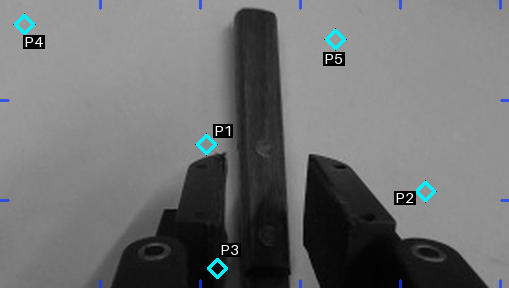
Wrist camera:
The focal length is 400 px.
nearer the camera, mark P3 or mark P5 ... mark P3
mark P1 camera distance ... 13 centimetres
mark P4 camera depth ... 14 centimetres
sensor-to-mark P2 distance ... 14 centimetres
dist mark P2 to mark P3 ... 9 centimetres
